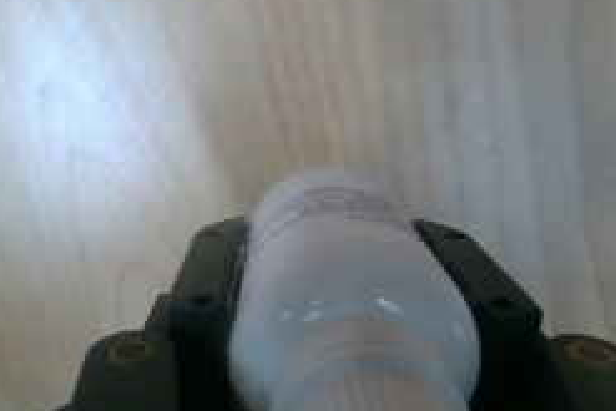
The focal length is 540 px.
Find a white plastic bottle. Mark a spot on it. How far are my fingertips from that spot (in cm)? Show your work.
Where the fingertips would meet: at (316, 272), depth: about 11.2 cm
White plastic bottle: at (352, 340), depth: about 6.5 cm
Ahead = object depth - fingertip depth = 6.5 - 11.2 = -4.7 cm
Right of the fingertips: about 0.1 cm
Down from the fingertips: about 0.5 cm
Straight-line distance = sqrt(ahead^2 + right^2 + down^2) = sqrt((-4.7)^2 + 0.1^2 + 0.5^2) = 4.7 cm
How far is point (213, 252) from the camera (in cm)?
9.2
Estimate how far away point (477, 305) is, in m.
0.078
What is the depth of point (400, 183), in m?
0.129
